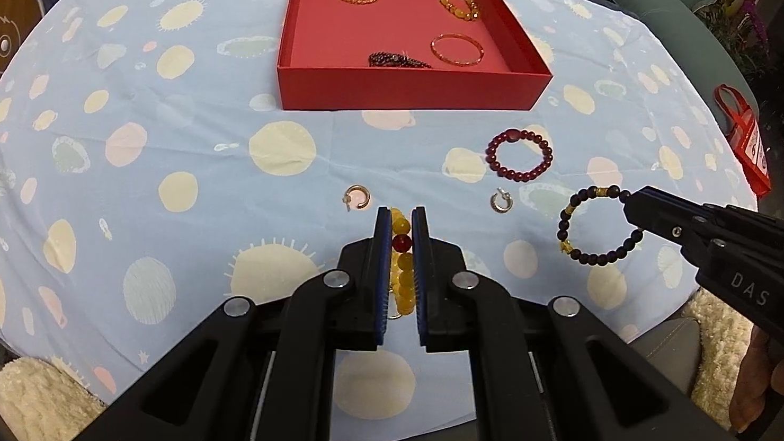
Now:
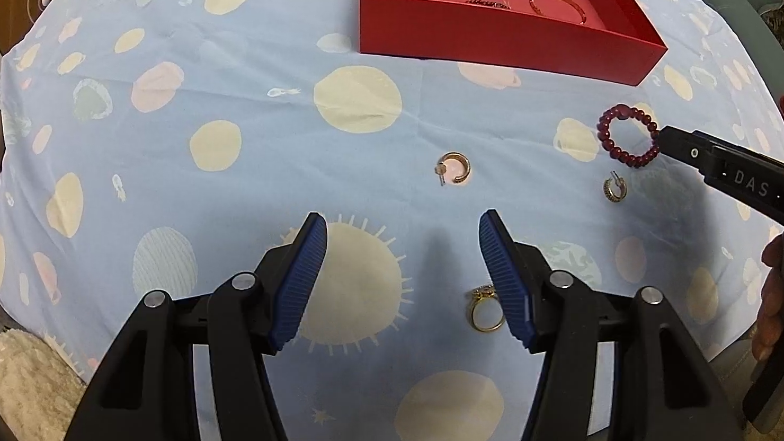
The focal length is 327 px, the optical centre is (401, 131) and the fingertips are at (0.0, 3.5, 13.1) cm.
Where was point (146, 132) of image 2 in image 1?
[121, 183]
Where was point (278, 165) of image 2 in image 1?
[227, 204]
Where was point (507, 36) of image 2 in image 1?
[403, 87]
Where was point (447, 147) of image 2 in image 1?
[352, 182]
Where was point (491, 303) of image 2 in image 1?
[395, 298]
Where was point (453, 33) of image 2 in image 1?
[354, 91]
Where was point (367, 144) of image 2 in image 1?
[291, 184]
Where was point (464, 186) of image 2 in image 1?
[366, 210]
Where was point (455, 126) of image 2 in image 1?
[360, 164]
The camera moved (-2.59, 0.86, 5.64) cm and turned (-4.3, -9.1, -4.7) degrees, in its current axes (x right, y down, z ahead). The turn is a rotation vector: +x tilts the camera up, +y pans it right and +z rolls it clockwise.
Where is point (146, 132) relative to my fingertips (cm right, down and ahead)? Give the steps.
Match in image 1: (121, 183)
Lens distortion: too large to triangulate
Depth ≈ 16.5 cm
Right of the camera ≈ -16.6 cm
Down from the camera ≈ 0.1 cm
From the fingertips = (right, down, depth) - fingertips = (-16.6, 0.1, 16.5) - (0.0, 3.5, 13.1) = (-16.6, -3.4, 3.4) cm
Between the fingers? no
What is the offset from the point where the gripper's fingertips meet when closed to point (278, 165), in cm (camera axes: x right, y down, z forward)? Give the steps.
Match in image 1: (227, 204)
Lens distortion: too large to triangulate
Depth ≈ 16.6 cm
Right of the camera ≈ -6.6 cm
Down from the camera ≈ 1.8 cm
From the fingertips = (right, down, depth) - fingertips = (-6.6, 1.8, 16.6) - (0.0, 3.5, 13.1) = (-6.6, -1.7, 3.5) cm
Between the fingers? no
